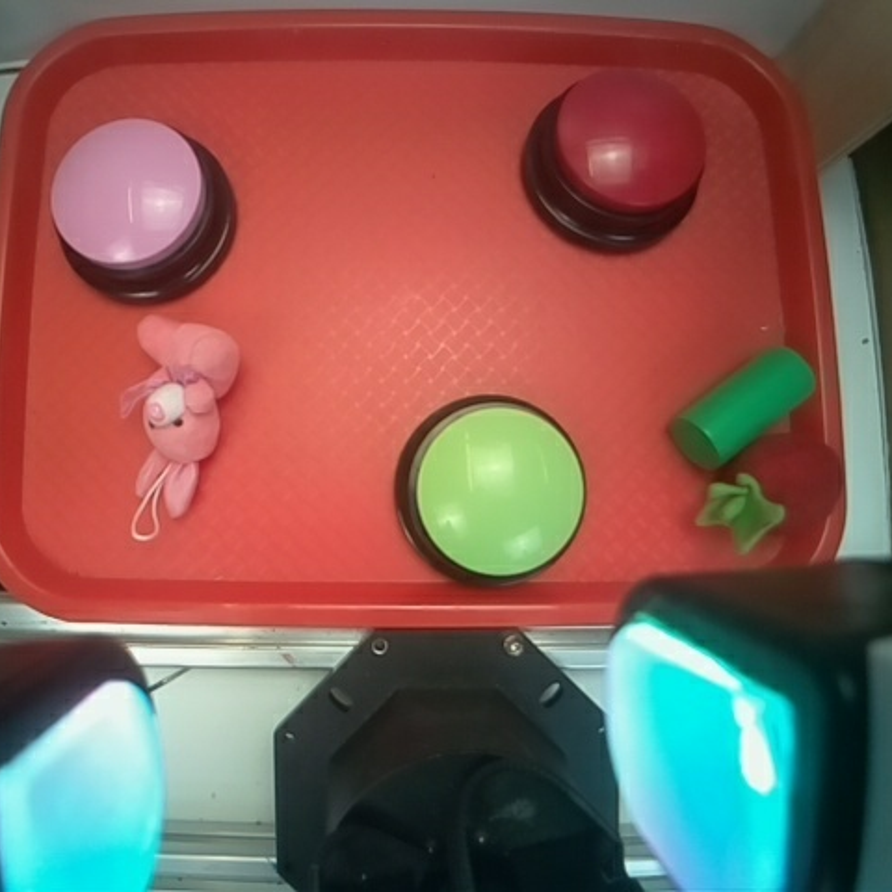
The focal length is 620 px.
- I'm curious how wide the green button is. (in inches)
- about 2.8in
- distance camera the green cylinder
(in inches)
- about 10.6in
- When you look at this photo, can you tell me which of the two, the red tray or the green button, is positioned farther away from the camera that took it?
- the red tray
